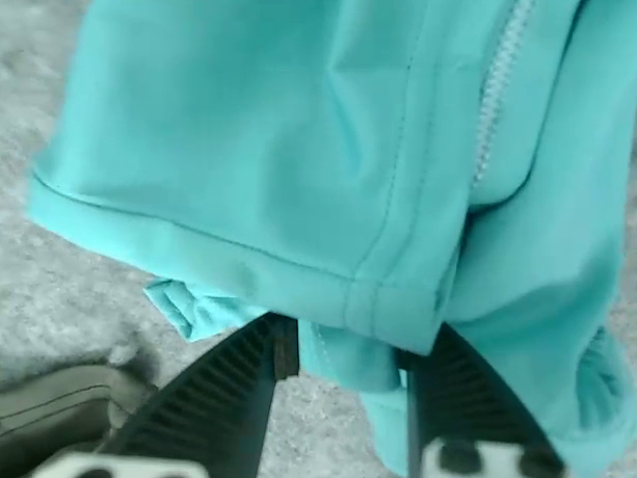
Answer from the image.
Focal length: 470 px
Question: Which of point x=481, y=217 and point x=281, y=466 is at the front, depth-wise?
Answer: point x=481, y=217

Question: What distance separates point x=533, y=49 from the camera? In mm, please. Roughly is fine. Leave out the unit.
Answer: 106

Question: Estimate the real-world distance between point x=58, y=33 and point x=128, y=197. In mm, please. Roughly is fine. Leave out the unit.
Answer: 64

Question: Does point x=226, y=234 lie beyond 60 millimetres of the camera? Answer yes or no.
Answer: Yes.

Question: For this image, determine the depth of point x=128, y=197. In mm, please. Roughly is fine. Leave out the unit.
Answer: 108

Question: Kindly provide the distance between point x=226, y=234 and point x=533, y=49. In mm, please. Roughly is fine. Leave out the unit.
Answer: 81

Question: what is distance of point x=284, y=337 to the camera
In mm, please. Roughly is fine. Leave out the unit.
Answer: 120

